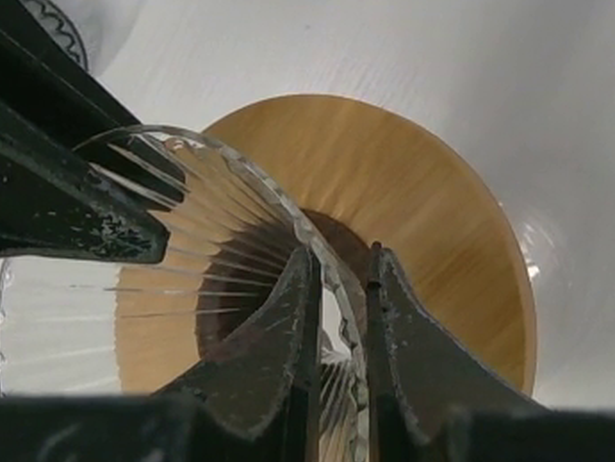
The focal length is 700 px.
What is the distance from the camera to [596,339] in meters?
0.271

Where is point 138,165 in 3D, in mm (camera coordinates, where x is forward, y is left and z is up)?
(152, 36, 14)

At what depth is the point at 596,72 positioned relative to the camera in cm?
26.8

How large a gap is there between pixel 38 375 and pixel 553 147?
0.204 m

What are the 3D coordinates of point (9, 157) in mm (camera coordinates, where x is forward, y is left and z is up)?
(124, 51, 13)

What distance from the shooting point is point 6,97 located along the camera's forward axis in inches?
5.51

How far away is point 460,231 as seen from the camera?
0.158m

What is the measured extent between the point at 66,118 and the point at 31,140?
0.060 ft

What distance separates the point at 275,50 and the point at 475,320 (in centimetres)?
22.9

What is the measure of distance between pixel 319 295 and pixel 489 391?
41 millimetres

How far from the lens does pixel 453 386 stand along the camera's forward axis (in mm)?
79

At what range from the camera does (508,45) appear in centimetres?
28.6

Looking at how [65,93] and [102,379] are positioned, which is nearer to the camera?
[65,93]

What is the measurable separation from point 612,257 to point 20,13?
226 millimetres

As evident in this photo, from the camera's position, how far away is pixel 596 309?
271 mm

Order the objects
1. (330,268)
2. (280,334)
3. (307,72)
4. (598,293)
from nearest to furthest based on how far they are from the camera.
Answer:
(280,334) → (330,268) → (598,293) → (307,72)

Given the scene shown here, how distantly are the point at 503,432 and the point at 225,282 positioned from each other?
15.7cm

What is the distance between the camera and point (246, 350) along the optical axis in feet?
0.303

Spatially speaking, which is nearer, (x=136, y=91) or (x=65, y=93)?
(x=65, y=93)

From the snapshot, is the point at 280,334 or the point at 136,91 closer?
the point at 280,334

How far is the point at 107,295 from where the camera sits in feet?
0.642

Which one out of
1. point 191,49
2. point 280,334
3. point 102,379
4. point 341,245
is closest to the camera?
point 280,334

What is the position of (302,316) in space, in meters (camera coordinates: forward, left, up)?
(0.103, 0.001, -0.012)
